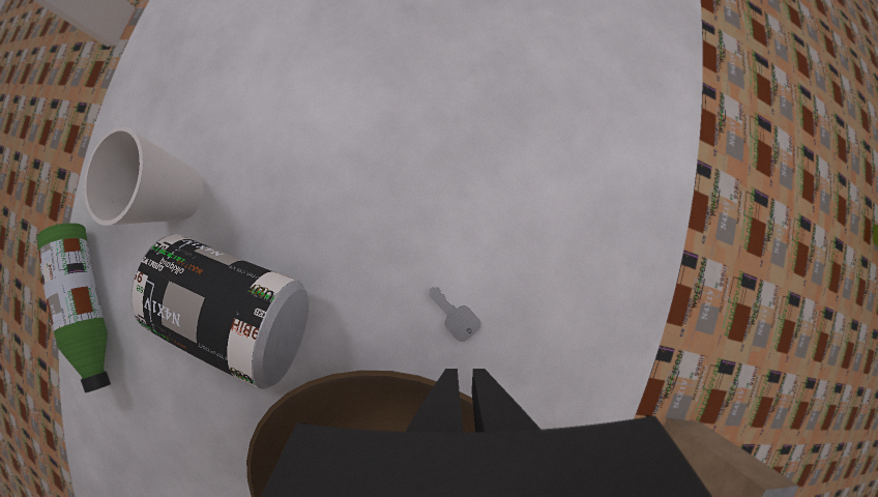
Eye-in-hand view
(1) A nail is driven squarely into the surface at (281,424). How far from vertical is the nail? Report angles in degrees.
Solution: 62
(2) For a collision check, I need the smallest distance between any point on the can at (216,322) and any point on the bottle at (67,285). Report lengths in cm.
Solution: 9.5
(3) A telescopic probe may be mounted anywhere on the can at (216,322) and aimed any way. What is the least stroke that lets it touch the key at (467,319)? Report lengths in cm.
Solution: 8.2
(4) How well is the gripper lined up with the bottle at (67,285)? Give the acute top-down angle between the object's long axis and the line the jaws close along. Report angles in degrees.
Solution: 71
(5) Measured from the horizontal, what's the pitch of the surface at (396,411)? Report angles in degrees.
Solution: 12
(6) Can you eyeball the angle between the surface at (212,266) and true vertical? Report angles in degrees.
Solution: 33
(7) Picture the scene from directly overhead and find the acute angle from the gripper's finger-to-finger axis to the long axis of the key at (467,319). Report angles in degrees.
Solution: 48
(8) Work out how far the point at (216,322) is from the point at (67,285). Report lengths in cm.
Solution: 20.2
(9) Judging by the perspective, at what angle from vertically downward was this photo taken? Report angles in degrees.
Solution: 2
